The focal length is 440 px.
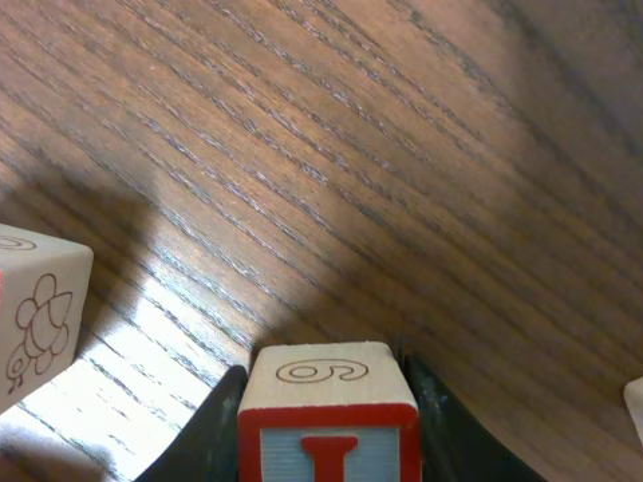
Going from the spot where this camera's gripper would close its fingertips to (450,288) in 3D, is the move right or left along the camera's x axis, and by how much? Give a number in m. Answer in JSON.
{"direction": "right", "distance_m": 0.031}

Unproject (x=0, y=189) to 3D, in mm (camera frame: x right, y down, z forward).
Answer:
(-71, -11, 94)

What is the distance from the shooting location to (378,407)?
7.1 cm

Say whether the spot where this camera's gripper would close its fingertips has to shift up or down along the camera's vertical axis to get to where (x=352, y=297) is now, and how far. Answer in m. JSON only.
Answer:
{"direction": "up", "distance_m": 0.022}

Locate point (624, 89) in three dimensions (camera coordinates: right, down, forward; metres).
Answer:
(0.065, -0.033, 0.093)

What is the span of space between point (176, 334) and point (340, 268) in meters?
0.040

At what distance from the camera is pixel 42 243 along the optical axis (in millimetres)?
88

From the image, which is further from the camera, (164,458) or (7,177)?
(7,177)

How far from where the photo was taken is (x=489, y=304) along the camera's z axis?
99 millimetres

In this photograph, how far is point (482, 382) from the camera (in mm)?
100

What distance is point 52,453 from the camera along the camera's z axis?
0.100 metres

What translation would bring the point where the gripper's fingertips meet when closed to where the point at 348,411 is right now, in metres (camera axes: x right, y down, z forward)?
(0.006, -0.007, -0.025)

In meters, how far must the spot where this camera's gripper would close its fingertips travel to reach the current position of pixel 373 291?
0.027

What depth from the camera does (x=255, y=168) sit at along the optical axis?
0.308 ft

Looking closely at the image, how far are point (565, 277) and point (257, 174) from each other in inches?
2.86

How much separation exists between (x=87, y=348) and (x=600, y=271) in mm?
118

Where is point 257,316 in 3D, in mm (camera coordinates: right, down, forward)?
(-14, 17, 98)

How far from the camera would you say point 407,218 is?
0.315ft

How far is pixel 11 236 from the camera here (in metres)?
0.086

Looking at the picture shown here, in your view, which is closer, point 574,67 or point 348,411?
point 348,411

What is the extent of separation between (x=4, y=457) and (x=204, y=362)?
54 millimetres

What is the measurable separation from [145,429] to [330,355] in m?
0.048

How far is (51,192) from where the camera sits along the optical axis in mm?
94

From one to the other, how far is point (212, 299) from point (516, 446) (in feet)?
0.258
